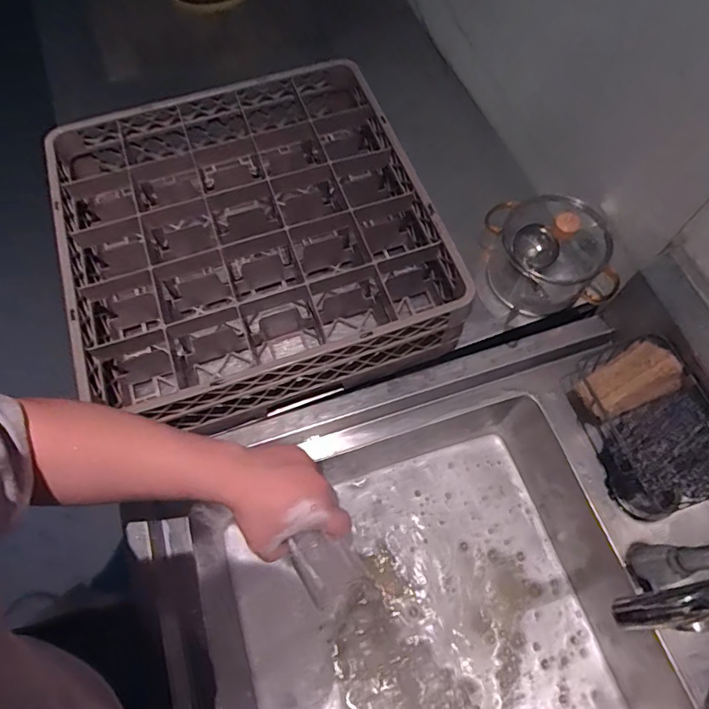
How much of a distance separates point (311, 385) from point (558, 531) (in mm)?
496

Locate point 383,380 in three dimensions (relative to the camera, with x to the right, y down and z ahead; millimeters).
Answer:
(42, 37, 729)

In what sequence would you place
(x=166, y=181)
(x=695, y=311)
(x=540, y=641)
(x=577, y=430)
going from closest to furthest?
(x=695, y=311), (x=577, y=430), (x=540, y=641), (x=166, y=181)

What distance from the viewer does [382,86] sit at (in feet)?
3.52

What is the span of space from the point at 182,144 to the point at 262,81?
0.567 ft

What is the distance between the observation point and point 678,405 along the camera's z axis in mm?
619

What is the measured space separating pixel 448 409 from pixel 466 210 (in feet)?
2.44

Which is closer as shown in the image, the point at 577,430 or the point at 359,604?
the point at 577,430

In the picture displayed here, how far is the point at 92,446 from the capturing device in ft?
1.43

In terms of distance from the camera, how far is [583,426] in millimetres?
697

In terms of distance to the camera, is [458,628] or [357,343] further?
[458,628]

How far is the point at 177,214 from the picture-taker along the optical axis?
76.5cm

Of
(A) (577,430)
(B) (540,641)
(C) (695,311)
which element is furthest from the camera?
(B) (540,641)

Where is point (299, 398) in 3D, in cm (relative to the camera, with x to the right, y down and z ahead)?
(-7.8, 6.2, 71.8)

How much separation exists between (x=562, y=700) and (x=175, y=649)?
22.20 inches

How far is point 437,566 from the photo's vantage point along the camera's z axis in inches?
31.93

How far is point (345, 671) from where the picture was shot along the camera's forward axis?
75.6 centimetres

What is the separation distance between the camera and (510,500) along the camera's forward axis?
856 millimetres

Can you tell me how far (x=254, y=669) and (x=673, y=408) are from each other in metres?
0.70

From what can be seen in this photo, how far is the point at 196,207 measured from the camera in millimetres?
751

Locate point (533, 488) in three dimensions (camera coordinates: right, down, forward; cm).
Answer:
(31.6, 23.7, 88.6)

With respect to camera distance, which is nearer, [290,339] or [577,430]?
[577,430]

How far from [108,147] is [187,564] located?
668mm
